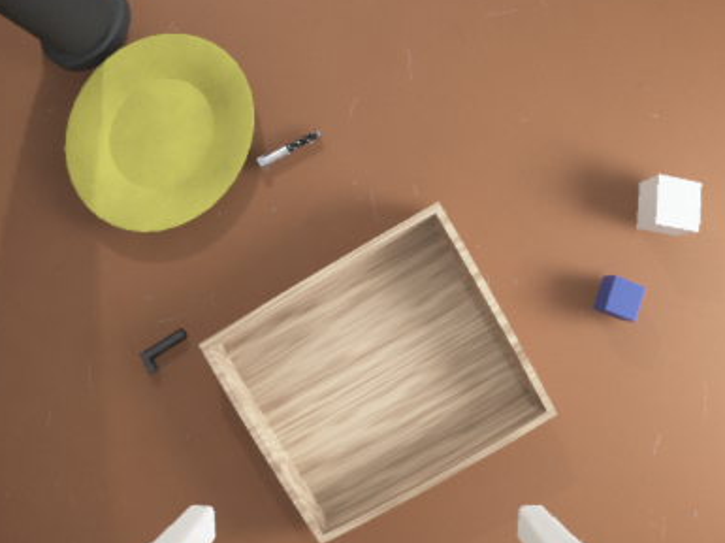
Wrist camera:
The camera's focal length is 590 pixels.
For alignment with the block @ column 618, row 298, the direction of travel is right.
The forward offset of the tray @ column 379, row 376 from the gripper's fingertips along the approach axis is 31.4 cm.
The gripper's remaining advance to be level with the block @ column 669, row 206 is 26.7 cm.
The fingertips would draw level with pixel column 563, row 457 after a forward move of 31.1 cm.
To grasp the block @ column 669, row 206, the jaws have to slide right.
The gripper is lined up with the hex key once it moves 16.8 cm to the left and 1.7 cm up.
